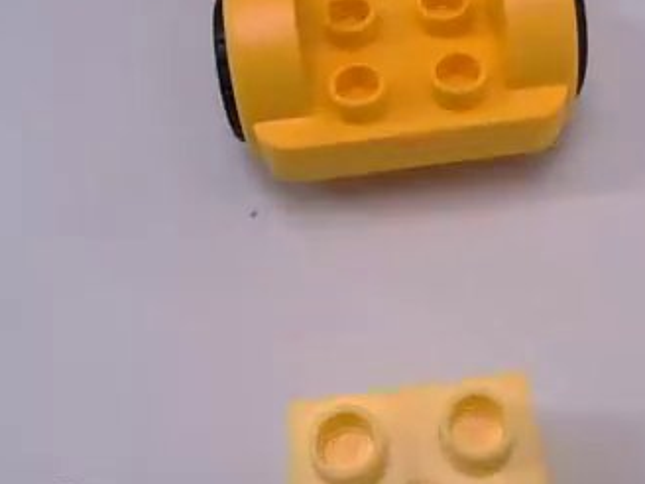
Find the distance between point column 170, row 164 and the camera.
I'd estimate 0.152 metres.
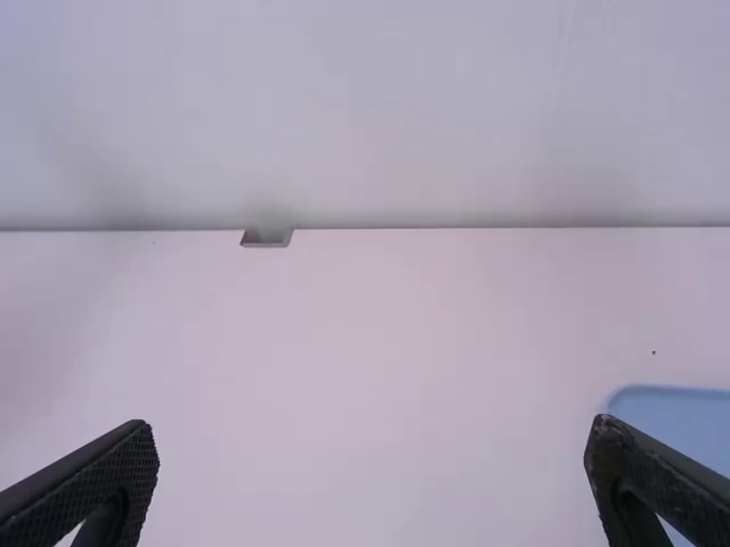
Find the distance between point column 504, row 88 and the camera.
I'd estimate 0.422 metres.
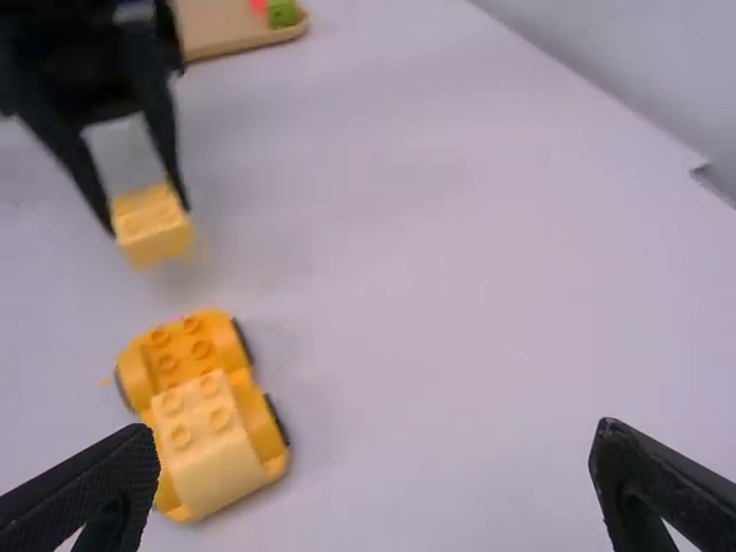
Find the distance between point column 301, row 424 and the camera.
I'd estimate 0.223 metres.
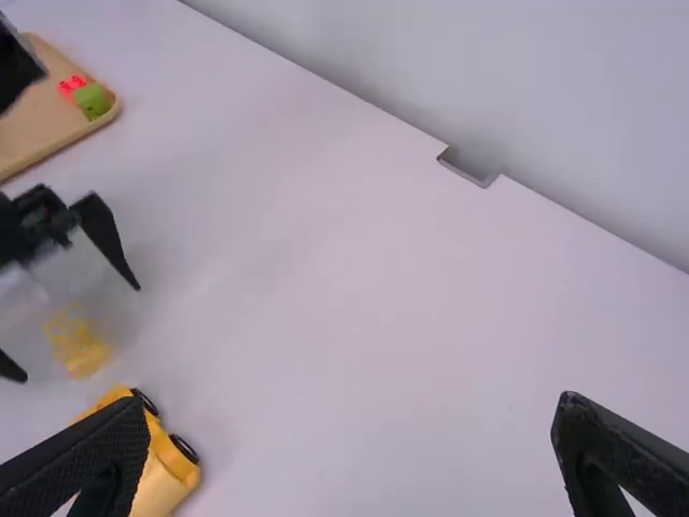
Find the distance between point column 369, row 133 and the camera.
I'd estimate 0.487 metres.
